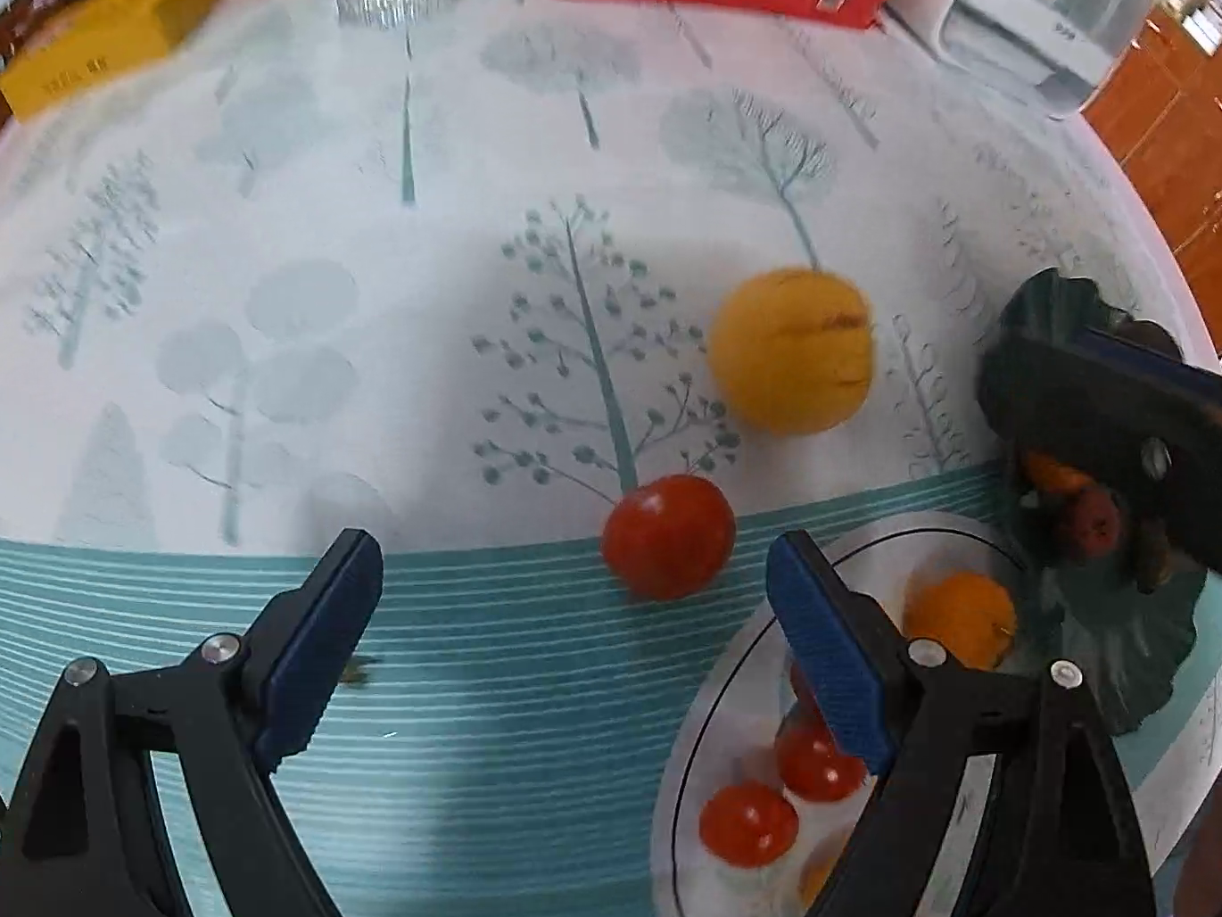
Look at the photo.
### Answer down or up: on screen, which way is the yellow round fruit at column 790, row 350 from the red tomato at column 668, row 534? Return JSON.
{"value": "up"}

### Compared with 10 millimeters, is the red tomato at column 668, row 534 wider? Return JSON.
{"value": true}

